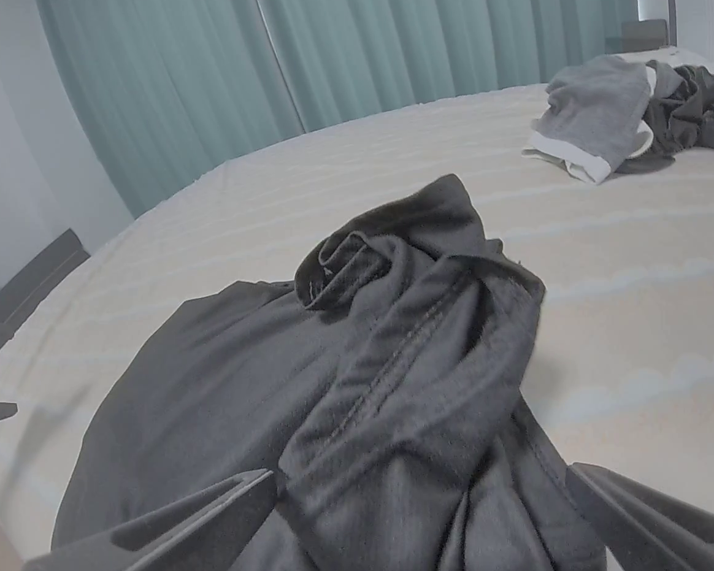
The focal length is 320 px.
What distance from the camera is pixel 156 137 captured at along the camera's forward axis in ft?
6.03

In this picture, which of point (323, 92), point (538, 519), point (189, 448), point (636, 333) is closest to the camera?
point (538, 519)

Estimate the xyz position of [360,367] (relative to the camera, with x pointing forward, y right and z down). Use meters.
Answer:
(0.107, 0.001, 0.028)

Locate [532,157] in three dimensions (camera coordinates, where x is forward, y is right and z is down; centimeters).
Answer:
(35.5, 21.8, -16.9)

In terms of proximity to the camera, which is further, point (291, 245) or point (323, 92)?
point (323, 92)

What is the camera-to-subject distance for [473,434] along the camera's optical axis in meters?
0.09

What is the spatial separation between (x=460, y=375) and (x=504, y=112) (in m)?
0.74

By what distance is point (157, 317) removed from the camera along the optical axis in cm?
33.9

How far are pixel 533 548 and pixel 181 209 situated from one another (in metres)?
1.00

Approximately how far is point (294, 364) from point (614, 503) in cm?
15.2

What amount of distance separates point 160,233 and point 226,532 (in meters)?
0.78

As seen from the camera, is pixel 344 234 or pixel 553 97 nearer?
pixel 344 234

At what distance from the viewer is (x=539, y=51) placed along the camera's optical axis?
44.44 inches

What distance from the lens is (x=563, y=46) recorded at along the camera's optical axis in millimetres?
1083

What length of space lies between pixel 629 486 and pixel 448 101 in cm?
118.9

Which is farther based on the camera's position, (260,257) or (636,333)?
(260,257)

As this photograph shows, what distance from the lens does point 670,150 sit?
10.66 inches

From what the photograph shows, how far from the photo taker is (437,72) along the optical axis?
1.31 meters

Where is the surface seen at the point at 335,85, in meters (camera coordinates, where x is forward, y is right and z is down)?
(1.466, -0.134, -0.987)

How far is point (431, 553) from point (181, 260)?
0.49 meters

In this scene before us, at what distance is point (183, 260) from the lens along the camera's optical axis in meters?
0.46

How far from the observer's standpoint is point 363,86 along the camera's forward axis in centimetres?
144.1

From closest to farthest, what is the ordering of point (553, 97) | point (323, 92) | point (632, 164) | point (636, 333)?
point (636, 333) → point (632, 164) → point (553, 97) → point (323, 92)
